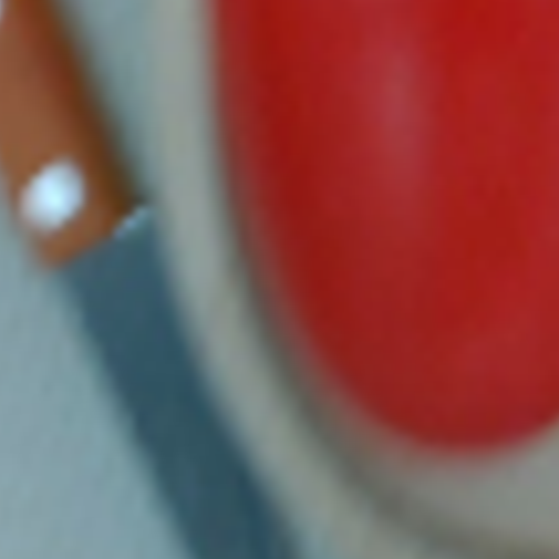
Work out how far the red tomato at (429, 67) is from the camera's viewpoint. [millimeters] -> Somewhere near 143 mm.
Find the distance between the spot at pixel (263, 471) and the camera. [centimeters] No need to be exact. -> Estimated at 19 cm.
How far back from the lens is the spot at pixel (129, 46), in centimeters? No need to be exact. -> Its depth is about 18 cm.
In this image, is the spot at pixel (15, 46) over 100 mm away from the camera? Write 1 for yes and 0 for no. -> 1
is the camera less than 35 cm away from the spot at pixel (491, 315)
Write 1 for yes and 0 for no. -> 1
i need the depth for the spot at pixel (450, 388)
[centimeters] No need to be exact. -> I'd estimate 16 cm.
